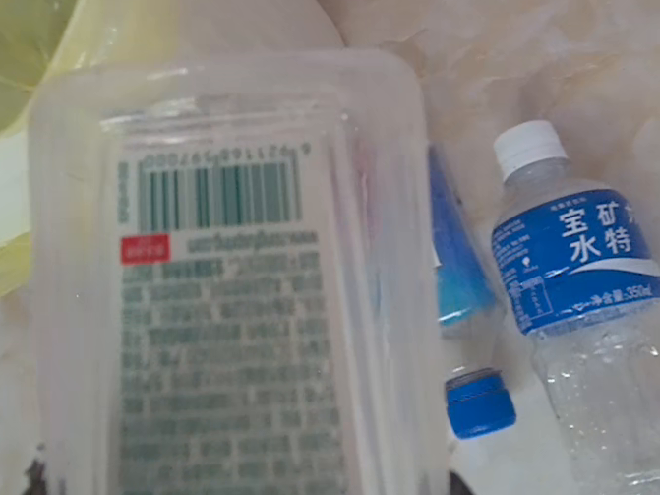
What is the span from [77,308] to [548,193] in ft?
0.902

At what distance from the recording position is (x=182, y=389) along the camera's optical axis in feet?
0.260

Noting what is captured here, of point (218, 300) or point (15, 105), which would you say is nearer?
point (218, 300)

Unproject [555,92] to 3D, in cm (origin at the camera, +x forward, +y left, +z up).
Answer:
(37.4, -12.1, 8.2)

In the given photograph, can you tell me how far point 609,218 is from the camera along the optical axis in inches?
11.96

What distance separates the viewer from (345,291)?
8.3 cm

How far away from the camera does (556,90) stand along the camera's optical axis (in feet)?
1.229

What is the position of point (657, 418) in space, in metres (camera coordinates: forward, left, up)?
(0.341, -0.146, -0.069)

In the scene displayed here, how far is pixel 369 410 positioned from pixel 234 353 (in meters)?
0.017

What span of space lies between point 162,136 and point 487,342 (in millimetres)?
316

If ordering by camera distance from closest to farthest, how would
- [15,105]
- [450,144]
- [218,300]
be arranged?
[218,300], [15,105], [450,144]

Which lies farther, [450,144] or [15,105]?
[450,144]

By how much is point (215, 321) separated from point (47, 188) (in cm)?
2.8

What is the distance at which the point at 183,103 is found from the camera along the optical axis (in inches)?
3.22

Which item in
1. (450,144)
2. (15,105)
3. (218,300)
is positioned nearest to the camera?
(218,300)

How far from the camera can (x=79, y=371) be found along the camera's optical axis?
80 mm

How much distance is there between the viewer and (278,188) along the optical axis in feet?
0.269

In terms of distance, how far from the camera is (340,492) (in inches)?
3.19

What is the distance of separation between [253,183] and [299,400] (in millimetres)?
24

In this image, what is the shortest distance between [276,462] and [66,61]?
15.7cm

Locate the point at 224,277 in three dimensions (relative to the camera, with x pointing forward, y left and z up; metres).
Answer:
(0.080, 0.013, -0.003)

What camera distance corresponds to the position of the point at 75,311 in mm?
80
